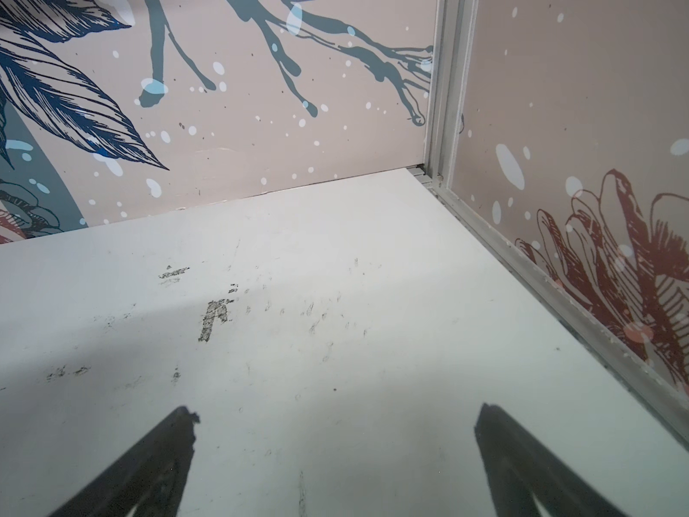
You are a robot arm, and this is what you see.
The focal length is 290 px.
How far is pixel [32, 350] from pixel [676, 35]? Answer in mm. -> 541 millimeters
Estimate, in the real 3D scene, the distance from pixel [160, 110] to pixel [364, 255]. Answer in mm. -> 339 millimeters
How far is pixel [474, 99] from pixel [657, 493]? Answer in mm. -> 404 millimeters
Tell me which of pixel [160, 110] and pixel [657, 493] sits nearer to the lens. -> Pixel [657, 493]
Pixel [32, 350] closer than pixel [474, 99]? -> Yes
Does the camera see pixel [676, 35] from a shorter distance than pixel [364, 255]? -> Yes
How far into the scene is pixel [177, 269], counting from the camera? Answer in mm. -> 323 millimeters
